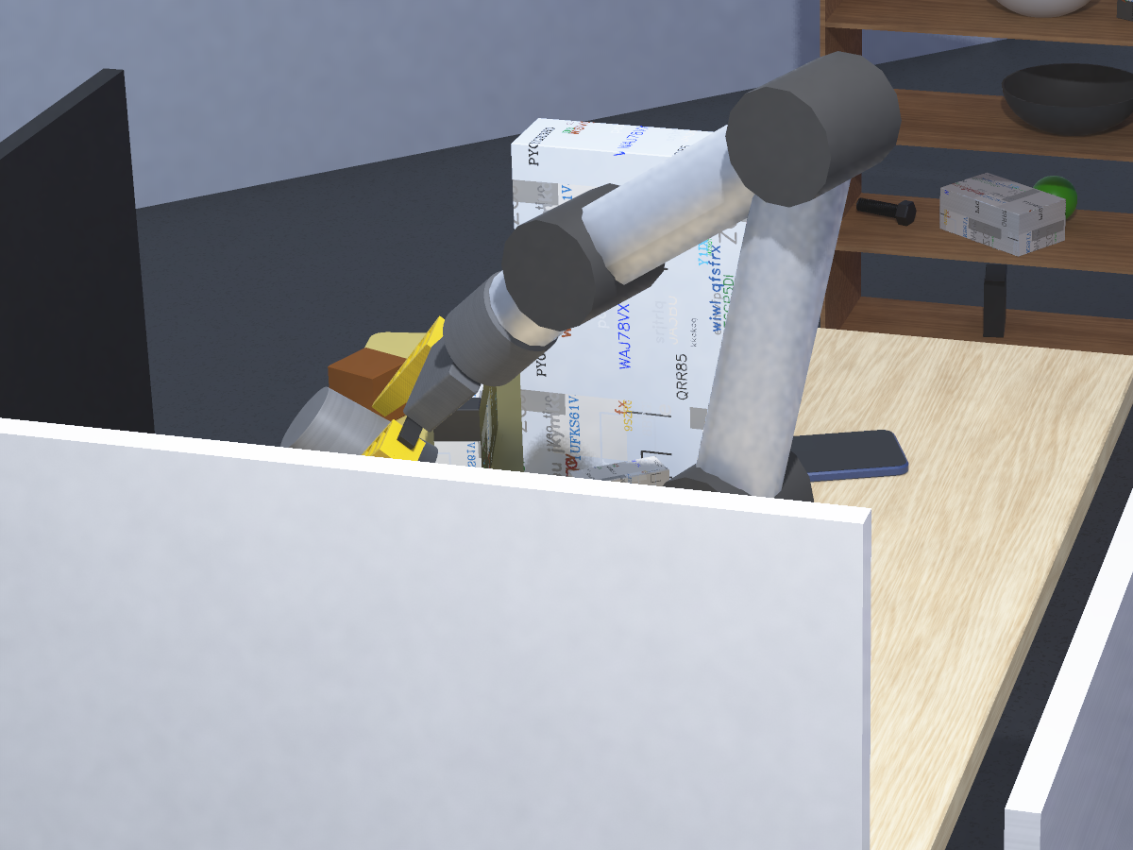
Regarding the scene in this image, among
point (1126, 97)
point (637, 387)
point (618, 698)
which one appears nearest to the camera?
point (618, 698)

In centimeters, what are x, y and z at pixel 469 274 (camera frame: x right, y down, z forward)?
(-14.6, -22.7, 523.3)

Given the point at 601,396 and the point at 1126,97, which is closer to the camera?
the point at 601,396

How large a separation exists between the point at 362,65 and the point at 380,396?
3.19 m

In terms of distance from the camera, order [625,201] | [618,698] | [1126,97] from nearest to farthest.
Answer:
[618,698]
[625,201]
[1126,97]

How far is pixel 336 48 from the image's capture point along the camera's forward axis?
5.61 m

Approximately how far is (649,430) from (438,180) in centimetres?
307.3

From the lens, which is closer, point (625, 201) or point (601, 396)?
point (625, 201)

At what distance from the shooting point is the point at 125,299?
319.9 centimetres

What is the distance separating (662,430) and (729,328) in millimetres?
364

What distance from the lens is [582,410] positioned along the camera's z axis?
260.0cm

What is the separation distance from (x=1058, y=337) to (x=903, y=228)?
0.896ft

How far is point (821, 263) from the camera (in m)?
2.19

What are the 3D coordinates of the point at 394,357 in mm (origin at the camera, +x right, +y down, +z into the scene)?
(-142, -56, 2864)

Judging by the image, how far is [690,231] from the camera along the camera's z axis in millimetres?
2225

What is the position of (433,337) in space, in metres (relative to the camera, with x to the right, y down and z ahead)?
(-0.094, -0.062, 2.474)

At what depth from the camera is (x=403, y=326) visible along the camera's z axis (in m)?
5.05

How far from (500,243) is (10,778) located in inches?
129.12

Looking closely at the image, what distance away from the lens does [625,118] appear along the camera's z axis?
5.88 metres

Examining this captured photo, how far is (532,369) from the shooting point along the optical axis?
260.1 cm

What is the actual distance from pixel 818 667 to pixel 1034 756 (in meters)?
0.15

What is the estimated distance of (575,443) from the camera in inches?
102.89

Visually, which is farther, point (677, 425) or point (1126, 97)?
point (1126, 97)
